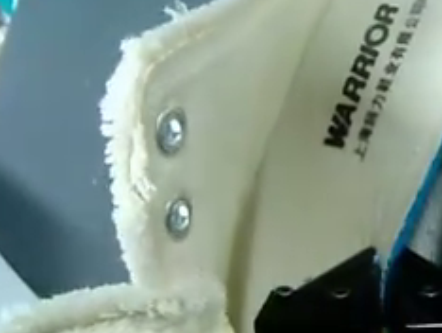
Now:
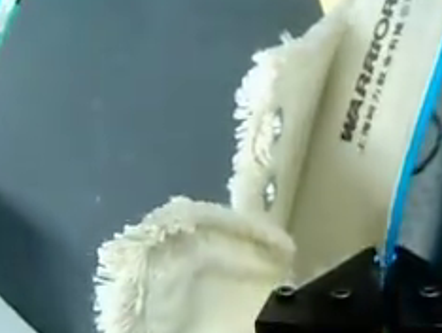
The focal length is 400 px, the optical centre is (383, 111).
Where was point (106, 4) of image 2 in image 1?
out of view
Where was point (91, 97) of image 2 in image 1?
[85, 78]
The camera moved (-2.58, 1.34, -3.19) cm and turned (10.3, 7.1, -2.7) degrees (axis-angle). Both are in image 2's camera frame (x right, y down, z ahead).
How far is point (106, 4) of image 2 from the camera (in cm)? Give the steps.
Same point in image 1: out of view, so can't triangulate
Depth ~ 25.1 cm
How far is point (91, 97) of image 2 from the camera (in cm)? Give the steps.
Same point in image 1: (85, 78)
Lens distortion: too large to triangulate
Depth ~ 22.2 cm
